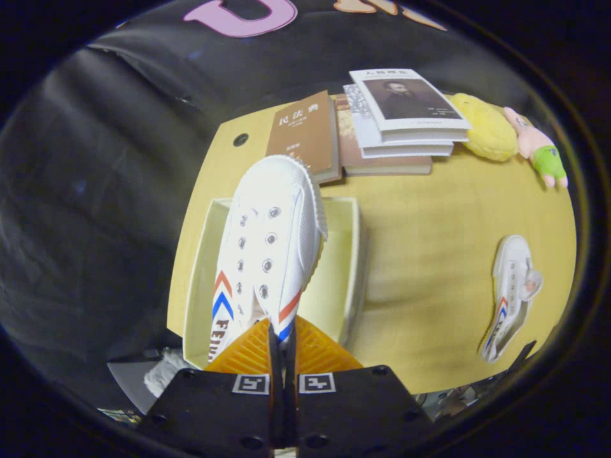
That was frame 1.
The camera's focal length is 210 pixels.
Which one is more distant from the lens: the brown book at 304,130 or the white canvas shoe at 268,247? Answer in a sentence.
The brown book is farther.
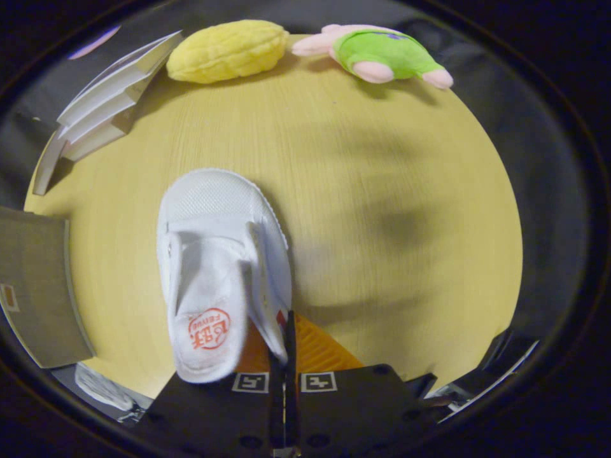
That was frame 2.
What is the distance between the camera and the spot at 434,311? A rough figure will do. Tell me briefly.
15 cm or so.
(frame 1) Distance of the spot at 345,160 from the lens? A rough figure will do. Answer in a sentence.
I'd estimate 35 cm.
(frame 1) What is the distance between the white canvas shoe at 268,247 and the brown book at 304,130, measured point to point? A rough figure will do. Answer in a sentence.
That's roughly 36 cm.
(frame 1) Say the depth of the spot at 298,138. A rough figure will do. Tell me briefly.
39 cm.
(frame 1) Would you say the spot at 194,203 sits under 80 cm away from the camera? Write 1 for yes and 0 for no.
1
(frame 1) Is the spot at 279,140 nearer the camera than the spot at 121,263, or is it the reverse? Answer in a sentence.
It's the spot at 279,140.
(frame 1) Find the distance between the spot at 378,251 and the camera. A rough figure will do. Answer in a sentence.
I'd estimate 32 cm.
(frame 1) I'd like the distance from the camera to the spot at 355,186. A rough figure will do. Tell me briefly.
37 cm or so.
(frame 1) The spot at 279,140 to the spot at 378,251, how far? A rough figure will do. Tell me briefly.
Estimated: 34 cm.
